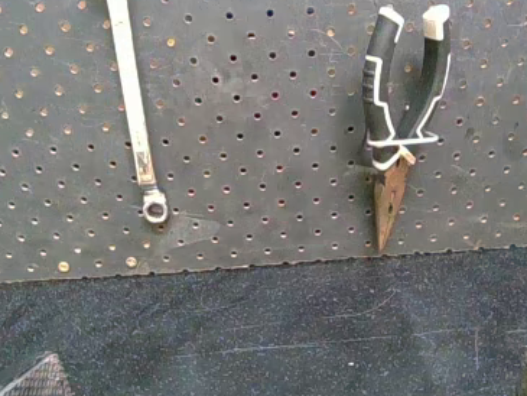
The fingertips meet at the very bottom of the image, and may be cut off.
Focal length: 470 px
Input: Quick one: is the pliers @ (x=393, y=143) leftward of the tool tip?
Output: no
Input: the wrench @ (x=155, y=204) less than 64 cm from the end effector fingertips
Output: yes
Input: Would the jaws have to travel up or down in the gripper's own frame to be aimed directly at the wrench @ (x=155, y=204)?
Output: down
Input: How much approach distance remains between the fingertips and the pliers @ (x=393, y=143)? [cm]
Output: about 22.6 cm
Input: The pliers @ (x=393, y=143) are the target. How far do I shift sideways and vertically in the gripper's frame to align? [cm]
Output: 6.0 cm to the right; 2.7 cm down
